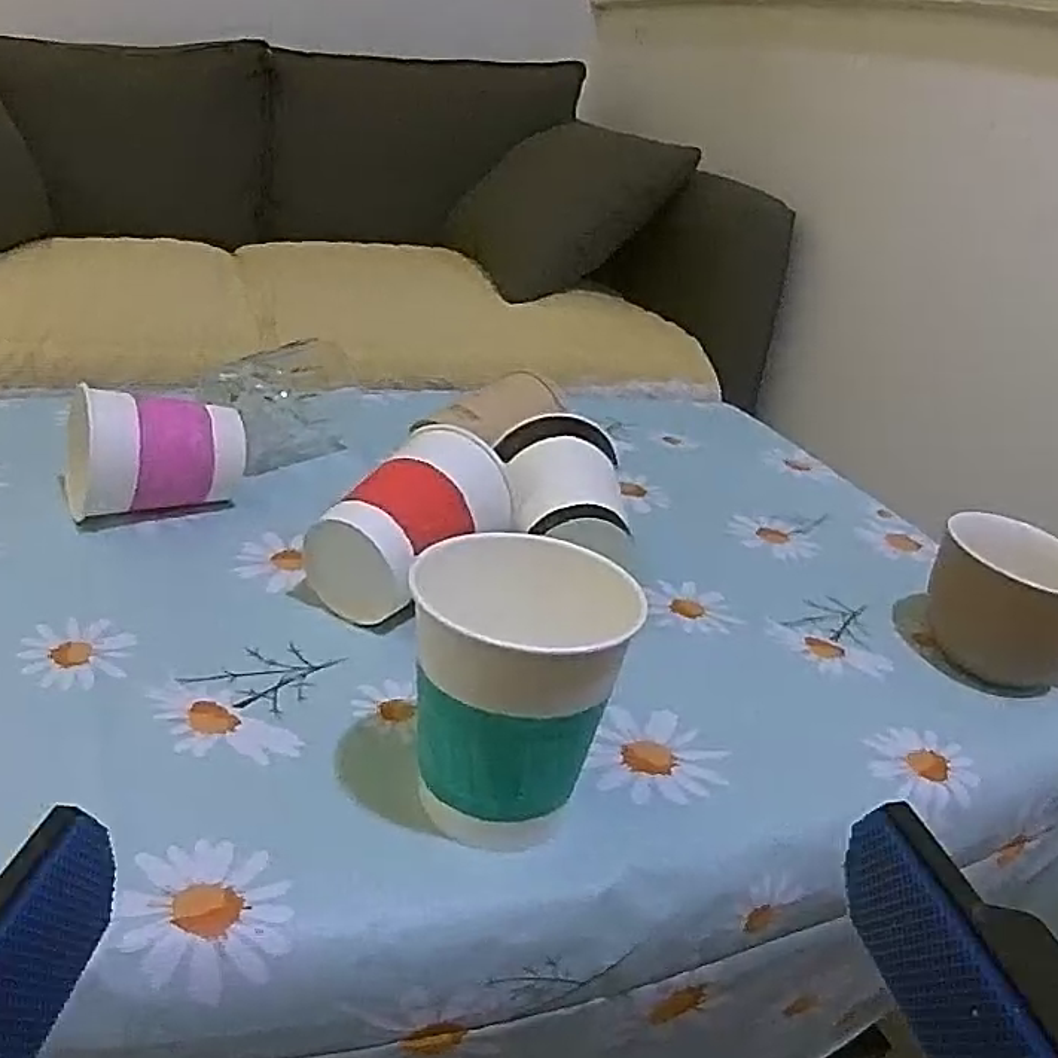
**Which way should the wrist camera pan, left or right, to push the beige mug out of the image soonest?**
left

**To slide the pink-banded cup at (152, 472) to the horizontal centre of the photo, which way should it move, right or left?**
right

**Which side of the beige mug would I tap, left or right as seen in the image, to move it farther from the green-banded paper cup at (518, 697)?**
left

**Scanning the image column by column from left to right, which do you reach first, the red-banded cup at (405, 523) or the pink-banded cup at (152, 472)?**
the pink-banded cup

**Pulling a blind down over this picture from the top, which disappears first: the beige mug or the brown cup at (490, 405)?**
the brown cup

